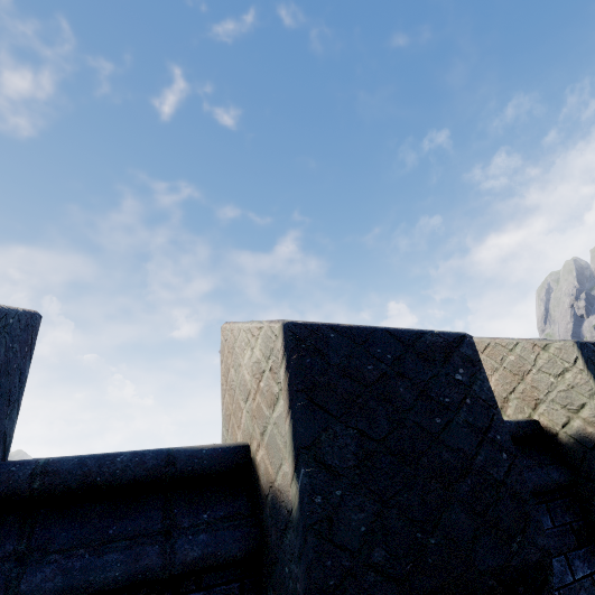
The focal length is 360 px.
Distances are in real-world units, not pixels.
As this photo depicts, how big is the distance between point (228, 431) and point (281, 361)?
1003 mm

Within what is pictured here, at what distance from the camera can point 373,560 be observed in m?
1.41

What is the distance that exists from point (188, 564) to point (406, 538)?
0.91m

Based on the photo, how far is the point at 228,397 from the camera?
2.49 meters

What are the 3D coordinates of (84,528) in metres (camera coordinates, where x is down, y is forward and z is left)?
(0.97, 1.54, 0.88)

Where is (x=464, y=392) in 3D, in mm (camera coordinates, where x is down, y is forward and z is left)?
(548, 2022, -953)

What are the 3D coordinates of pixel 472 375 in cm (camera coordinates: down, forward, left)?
(47, 211, -104)

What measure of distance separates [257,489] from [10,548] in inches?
38.3

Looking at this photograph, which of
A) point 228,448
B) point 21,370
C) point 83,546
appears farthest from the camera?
point 21,370

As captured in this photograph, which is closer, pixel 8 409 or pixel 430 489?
pixel 430 489

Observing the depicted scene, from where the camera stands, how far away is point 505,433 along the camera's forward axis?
6.58 ft

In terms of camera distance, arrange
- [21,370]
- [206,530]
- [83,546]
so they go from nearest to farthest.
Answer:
[83,546] < [206,530] < [21,370]

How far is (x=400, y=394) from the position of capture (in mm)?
1836

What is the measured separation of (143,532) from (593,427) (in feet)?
9.95

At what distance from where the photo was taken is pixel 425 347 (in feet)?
6.78

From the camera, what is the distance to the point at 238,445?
6.41 ft

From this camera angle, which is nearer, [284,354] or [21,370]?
[284,354]

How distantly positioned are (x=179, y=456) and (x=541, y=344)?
116 inches

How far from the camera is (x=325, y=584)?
1.31 metres

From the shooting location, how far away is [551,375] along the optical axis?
2904mm

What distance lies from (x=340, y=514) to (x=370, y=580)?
244 mm

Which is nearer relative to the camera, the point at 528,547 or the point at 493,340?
the point at 528,547

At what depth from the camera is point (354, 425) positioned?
1.65 meters
